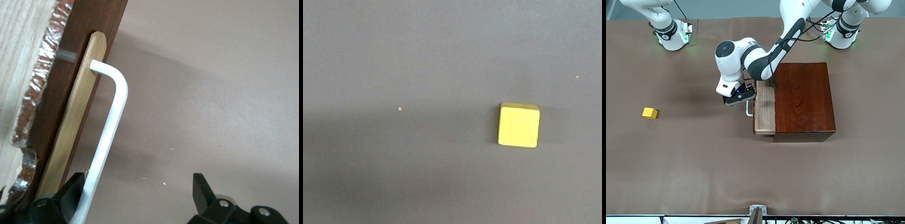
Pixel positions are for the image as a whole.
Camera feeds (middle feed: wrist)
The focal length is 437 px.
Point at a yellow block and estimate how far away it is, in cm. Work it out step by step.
Position in the image: (519, 126)
Edge pixels: (497, 123), (540, 127)
Span in the image = √((540 − 497)² + (127 − 123)²) = 43 px
Physical span ≈ 5.5 cm
Depth = focal length × physical span ÷ span in the image = 437 × 5.5 ÷ 43 = 55.9 cm
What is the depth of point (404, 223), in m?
0.639
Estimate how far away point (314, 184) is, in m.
0.633
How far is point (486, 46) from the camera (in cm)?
58.7
